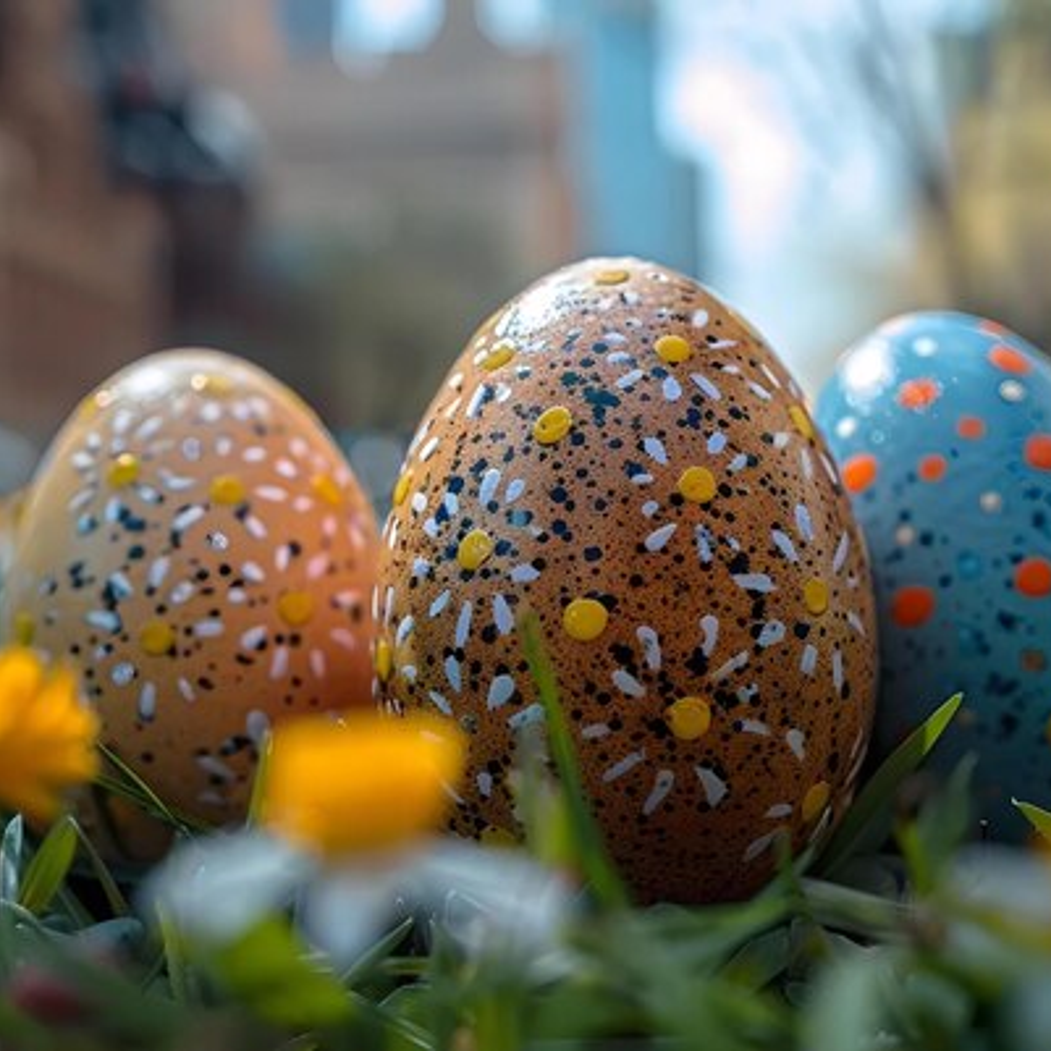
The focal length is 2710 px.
width of the easter egg at (638, 575) (cm):
4.7
the easter egg at (638, 575) distance to camera (cm):
25.7
straight-line distance the easter egg at (638, 575) to the blue speckled egg at (999, 559) (cm):
5.3
